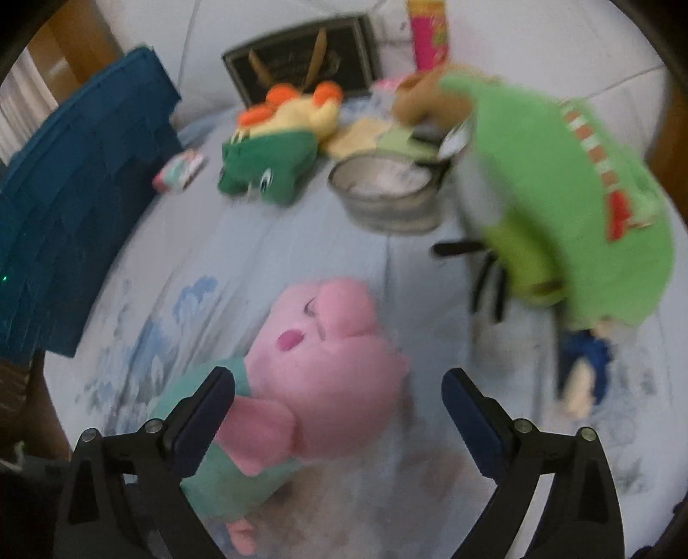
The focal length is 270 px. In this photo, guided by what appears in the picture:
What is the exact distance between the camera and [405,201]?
0.667 ft

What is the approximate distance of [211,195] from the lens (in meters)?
0.358

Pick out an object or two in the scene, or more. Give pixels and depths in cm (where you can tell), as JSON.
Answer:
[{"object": "blue crate", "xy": [78, 207]}, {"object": "grey round tin", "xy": [387, 198], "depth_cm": 20.4}, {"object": "small blue doll", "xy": [585, 357]}, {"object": "big green plush", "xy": [559, 194]}, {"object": "pink pig plush", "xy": [331, 357], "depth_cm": 12.2}]

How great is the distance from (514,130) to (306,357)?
0.144 meters

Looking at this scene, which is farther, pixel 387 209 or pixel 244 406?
pixel 387 209

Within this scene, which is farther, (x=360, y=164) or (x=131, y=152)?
(x=131, y=152)

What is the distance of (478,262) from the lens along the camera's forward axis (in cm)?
20.4

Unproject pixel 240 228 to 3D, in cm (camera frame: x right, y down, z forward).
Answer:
(-11.8, -7.9, 29.8)

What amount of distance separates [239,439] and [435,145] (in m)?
0.228

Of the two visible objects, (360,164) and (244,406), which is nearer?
(244,406)

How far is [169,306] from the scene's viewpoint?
27.2 cm

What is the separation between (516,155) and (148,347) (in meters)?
0.366

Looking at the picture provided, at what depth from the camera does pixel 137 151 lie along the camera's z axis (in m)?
0.317

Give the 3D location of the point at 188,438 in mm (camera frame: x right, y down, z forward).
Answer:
(-48, 46, 66)

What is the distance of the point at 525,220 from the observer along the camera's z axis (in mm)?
101

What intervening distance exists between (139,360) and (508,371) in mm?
380

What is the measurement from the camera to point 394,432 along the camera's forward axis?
164 millimetres

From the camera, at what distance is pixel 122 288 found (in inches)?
12.69
